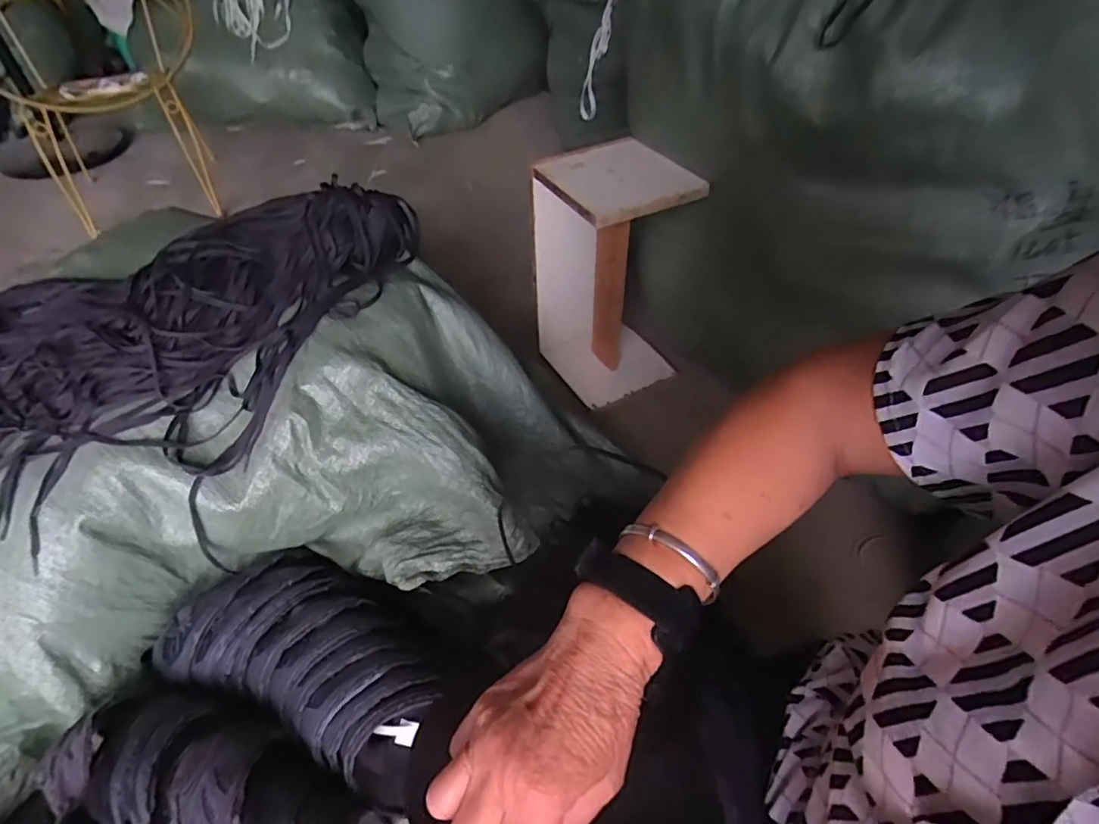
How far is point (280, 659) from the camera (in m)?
0.638
